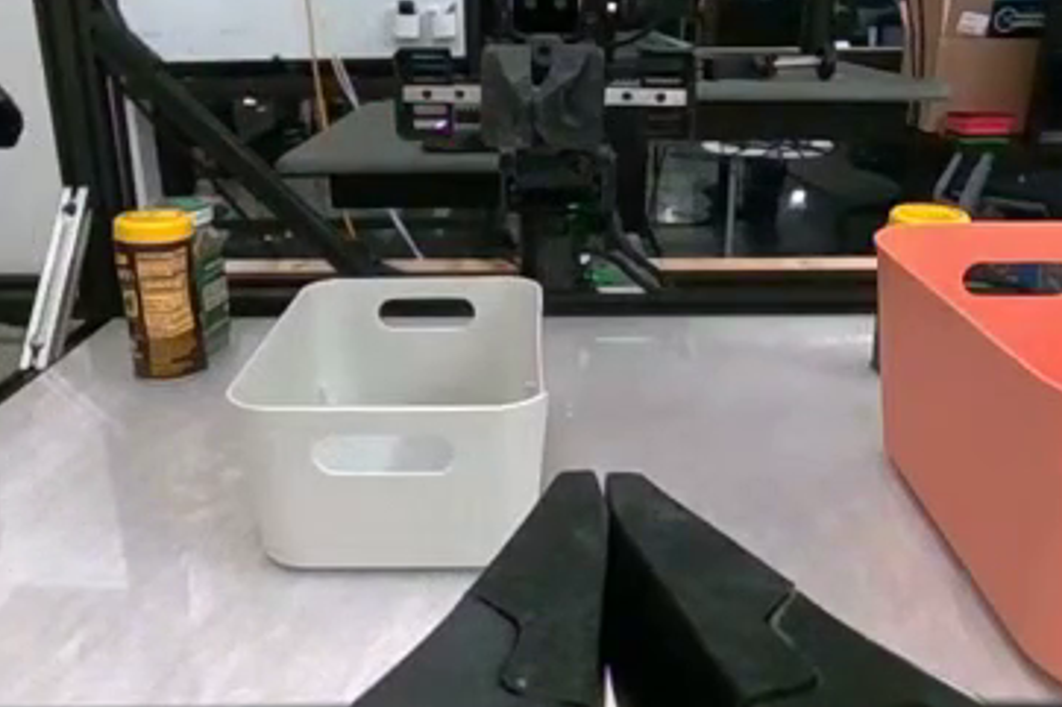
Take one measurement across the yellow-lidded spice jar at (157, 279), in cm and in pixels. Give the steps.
True size ~ 11.7 cm
Edges: (150, 209), (168, 375)
Apparent size = sqrt((168 - 150)**2 + (375 - 209)**2) = 167 px
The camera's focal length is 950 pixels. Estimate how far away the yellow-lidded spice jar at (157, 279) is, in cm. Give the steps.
Depth = focal length * true size / apparent size = 950 * 11.7 / 167 = 66.6 cm
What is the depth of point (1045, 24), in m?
1.787
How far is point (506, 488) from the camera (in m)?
0.411
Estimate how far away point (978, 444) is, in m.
0.395
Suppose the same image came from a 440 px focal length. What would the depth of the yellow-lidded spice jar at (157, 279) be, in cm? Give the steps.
Depth = focal length * true size / apparent size = 440 * 11.7 / 167 = 30.8 cm
